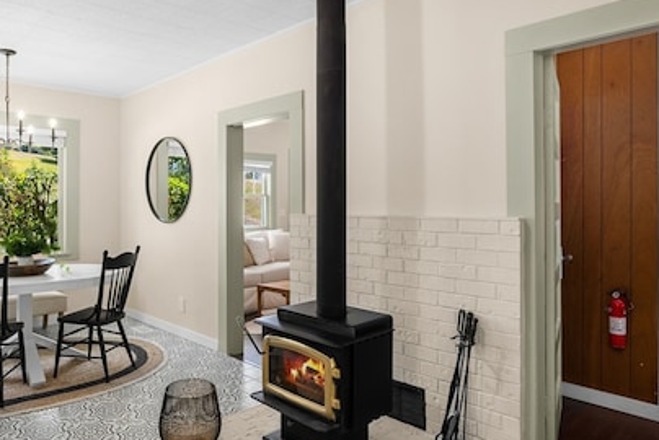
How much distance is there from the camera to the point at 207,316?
14.0 feet

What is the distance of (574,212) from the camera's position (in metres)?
3.58

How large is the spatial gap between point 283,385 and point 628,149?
8.27ft

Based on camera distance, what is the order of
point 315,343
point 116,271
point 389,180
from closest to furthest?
point 315,343, point 389,180, point 116,271

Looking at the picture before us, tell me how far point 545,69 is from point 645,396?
206 centimetres

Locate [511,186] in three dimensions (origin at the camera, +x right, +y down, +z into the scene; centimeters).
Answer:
(83, -16, 251)

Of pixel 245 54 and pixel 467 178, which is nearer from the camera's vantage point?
pixel 467 178

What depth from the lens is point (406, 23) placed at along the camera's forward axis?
9.41 feet

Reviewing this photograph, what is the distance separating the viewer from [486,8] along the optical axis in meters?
2.58

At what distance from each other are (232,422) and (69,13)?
2678mm

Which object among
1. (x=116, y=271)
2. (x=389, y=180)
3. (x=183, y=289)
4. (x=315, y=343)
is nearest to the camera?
(x=315, y=343)

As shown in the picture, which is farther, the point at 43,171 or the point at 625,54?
the point at 43,171

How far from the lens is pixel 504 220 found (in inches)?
97.7

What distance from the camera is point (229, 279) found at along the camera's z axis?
13.2 feet

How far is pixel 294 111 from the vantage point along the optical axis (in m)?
3.47

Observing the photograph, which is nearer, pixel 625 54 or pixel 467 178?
pixel 467 178

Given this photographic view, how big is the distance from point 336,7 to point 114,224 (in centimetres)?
391

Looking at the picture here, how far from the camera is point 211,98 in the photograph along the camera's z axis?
13.7 feet

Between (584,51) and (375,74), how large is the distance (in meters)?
1.43

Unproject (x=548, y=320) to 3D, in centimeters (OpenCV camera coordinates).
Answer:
(103, 48, 261)

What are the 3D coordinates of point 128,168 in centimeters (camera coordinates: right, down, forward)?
(-217, -55, 520)

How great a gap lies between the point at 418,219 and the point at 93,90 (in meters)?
3.85

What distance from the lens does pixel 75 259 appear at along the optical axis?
198 inches
